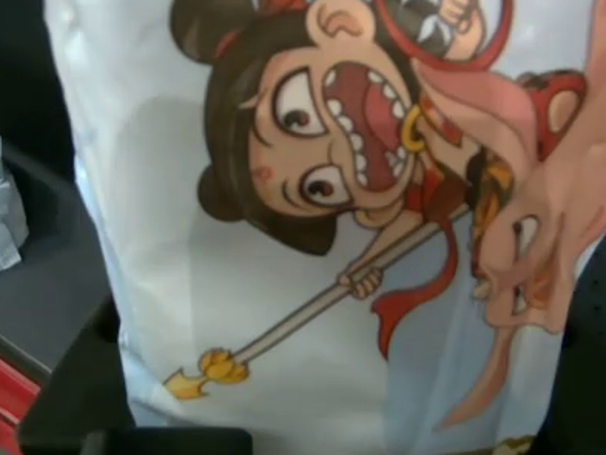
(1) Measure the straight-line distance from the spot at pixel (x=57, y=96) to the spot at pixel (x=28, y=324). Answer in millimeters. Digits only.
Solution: 209
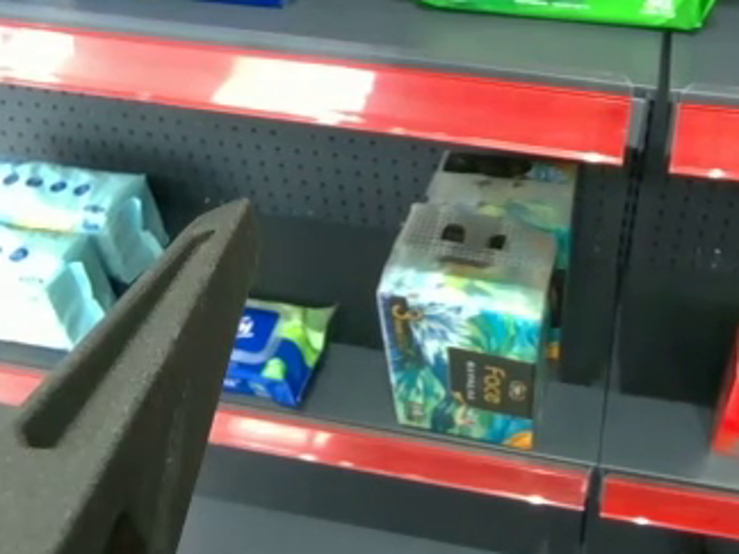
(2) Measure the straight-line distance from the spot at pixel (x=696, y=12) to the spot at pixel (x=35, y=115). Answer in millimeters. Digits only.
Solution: 660
